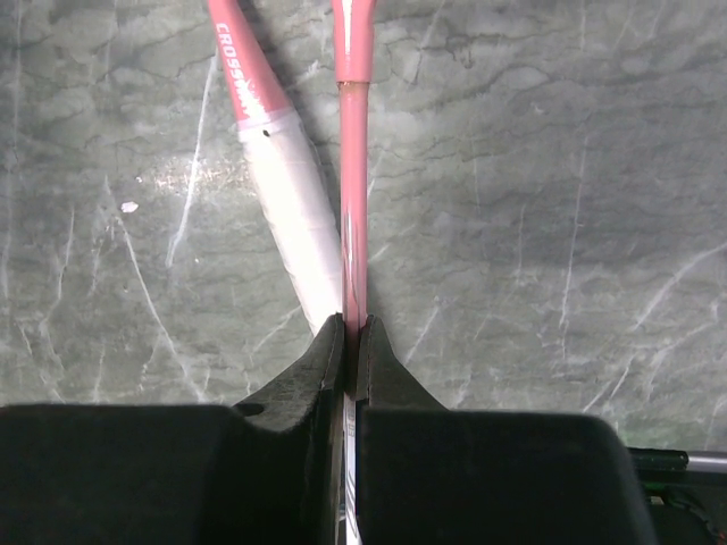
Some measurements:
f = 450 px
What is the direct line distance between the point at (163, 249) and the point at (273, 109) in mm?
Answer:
Somewhere around 97 millimetres.
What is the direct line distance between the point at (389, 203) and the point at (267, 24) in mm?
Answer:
Somewhere around 84 millimetres.
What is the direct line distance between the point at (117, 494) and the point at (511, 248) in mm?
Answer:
Somewhere around 189 millimetres.
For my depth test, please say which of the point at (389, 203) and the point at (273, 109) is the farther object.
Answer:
The point at (389, 203), I'd say.
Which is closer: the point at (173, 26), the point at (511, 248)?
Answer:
I'd say the point at (173, 26).
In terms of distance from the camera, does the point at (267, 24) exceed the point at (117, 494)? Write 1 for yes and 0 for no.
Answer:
1
